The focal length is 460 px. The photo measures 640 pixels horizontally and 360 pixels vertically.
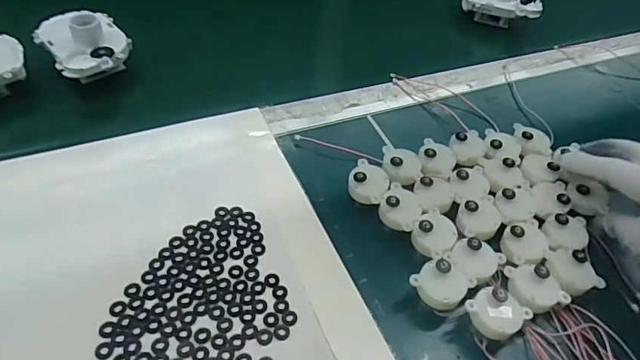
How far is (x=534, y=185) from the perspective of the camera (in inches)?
14.81

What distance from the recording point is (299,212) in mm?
371

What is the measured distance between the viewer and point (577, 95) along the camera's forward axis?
50.8 cm

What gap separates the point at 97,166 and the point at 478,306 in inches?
12.27

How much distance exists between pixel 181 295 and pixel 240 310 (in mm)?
41

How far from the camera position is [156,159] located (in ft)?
1.307

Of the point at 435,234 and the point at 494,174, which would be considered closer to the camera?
the point at 435,234

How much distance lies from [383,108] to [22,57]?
1.114ft

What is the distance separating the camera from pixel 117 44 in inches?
17.68

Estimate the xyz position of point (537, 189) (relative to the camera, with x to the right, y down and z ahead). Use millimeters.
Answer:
(179, 7, 373)

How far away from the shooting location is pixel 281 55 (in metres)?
1.004

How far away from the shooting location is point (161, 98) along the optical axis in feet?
3.010

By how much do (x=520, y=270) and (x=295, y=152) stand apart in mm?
205

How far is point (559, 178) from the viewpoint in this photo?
386 millimetres

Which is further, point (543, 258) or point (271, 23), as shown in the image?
point (271, 23)

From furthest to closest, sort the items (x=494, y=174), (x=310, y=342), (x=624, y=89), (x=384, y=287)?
(x=624, y=89) → (x=494, y=174) → (x=384, y=287) → (x=310, y=342)

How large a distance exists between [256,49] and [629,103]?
713mm

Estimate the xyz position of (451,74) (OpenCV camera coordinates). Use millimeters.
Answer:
(149, -120, 512)

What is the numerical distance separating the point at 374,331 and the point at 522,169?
192mm

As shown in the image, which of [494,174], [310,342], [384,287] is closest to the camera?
[310,342]

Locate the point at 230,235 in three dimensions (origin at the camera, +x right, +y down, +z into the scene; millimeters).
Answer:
(-67, 41, 351)

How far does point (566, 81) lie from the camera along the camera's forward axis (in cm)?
52.6
